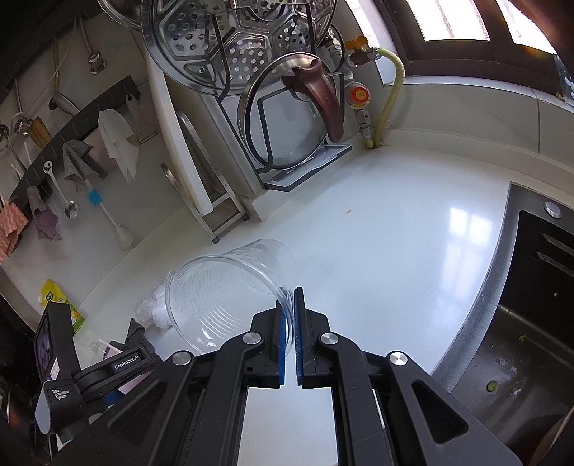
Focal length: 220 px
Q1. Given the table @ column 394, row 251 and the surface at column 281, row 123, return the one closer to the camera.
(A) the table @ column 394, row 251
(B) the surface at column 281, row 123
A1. A

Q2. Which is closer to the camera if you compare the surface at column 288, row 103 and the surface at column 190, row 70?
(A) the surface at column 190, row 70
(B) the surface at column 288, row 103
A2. A

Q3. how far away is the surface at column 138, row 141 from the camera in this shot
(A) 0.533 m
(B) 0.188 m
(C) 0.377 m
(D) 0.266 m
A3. C

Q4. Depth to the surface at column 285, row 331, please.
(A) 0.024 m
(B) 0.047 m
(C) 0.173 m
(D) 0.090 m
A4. D

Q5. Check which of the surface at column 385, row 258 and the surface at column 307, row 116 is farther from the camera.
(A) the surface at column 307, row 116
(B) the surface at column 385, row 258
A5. A

